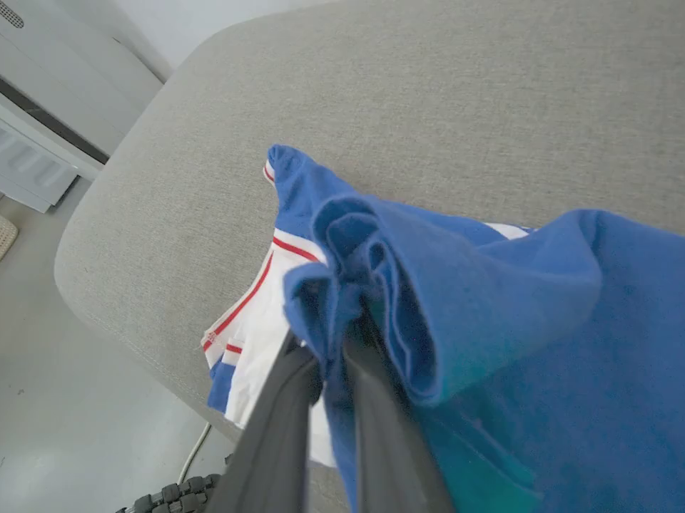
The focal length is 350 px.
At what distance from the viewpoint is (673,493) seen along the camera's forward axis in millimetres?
136

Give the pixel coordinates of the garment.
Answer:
(486, 300)

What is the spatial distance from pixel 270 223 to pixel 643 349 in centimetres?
25.0

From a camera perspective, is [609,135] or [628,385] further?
[609,135]

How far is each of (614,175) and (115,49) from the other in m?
1.19

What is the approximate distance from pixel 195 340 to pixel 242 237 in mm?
98

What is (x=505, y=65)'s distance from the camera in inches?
10.55

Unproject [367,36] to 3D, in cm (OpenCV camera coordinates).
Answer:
(2.7, -23.4, 37.0)

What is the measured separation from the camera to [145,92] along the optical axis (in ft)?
3.37

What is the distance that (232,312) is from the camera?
0.28 m

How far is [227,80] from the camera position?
0.46 m

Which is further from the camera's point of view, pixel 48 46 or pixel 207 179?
pixel 48 46

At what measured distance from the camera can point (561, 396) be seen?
6.16 inches

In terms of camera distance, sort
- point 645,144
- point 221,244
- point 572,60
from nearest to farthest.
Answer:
point 645,144 < point 572,60 < point 221,244

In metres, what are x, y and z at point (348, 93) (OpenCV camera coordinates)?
(0.005, -0.153, 0.329)

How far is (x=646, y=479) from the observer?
0.14m

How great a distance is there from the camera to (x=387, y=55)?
33.5cm

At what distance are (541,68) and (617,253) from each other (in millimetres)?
162
